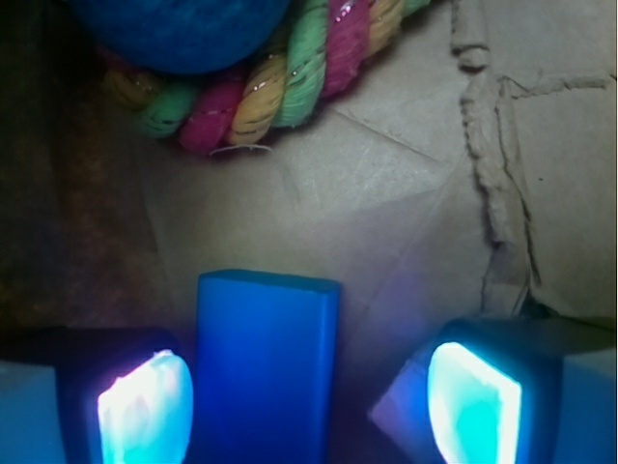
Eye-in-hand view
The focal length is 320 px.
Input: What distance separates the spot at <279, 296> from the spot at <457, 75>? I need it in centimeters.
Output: 6.4 centimeters.
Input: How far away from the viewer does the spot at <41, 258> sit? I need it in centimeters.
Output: 6.9 centimeters.
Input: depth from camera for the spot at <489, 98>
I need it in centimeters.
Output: 6.9 centimeters.
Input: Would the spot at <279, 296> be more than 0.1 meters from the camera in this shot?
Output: No.
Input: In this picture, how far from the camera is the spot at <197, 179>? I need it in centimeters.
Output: 8.6 centimeters.
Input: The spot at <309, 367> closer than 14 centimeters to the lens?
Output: Yes.
